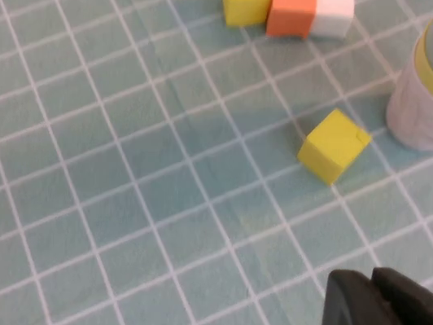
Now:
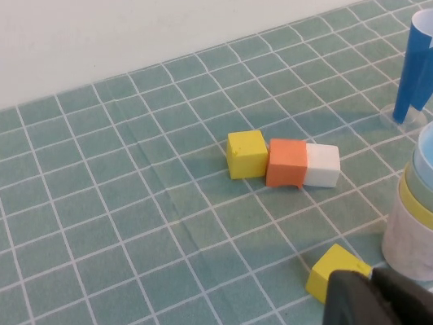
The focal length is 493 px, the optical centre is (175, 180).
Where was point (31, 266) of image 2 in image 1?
[1, 127]
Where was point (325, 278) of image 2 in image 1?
[320, 151]
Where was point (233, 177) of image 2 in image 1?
[228, 23]
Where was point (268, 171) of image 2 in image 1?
[269, 17]
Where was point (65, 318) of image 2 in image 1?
[41, 183]
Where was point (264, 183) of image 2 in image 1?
[264, 32]
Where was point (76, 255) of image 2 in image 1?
[50, 115]
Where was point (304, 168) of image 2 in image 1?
[312, 13]
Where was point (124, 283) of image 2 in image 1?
[104, 148]
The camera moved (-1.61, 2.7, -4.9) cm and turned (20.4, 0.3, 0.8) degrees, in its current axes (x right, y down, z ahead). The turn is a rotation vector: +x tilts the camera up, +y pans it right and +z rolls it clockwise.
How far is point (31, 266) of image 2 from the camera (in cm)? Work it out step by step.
Same point in image 1: (1, 127)
Lens distortion: small
With the camera's turn undone = (1, 127) rotated by (-20.4, -0.3, -0.8) degrees = (-6, 308)
Shift in y = 308 - 266 = 42 px
Pixels from centre = 308 - 180 = 128 px
Depth = (focal length · move down - pixels from centre · move ahead) / shift = (493 · 2.7 - 128 · (-4.9)) / 42 = (1331.1 - (-627.2)) / 42 = 1958.3 / 42 = 46.6 cm
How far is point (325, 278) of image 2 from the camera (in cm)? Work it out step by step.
Same point in image 1: (320, 151)
Lens distortion: small
With the camera's turn undone = (320, 151) rotated by (-20.4, -0.3, -0.8) degrees = (324, 329)
Shift in y = 329 - 278 = 51 px
Pixels from centre = 329 - 180 = 149 px
Depth = (focal length · move down - pixels from centre · move ahead) / shift = (493 · 2.7 - 149 · (-4.9)) / 51 = (1331.1 - (-730.1)) / 51 = 2061.2 / 51 = 40.4 cm
